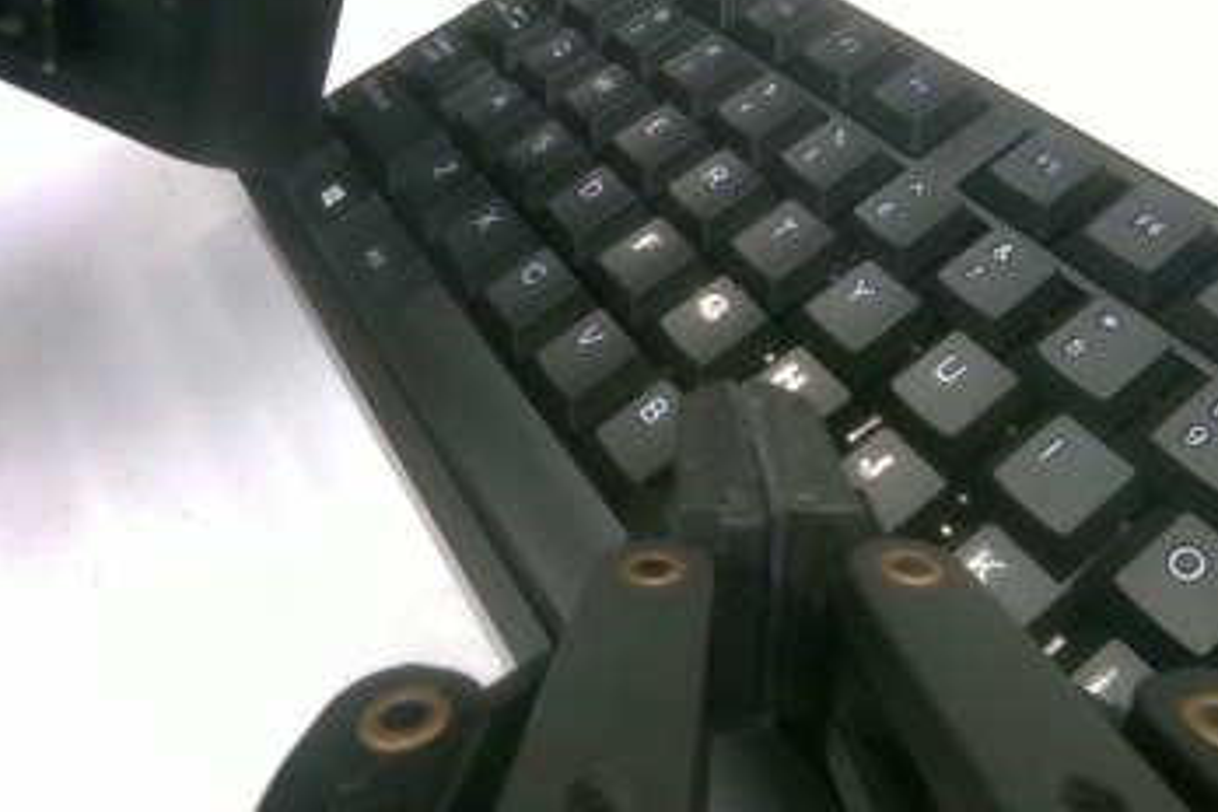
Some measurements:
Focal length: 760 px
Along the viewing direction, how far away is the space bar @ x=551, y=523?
11.3 centimeters
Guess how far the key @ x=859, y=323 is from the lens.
11.8 centimeters
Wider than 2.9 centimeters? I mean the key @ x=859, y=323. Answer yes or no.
no
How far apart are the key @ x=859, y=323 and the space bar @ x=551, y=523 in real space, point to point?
5.6 centimeters
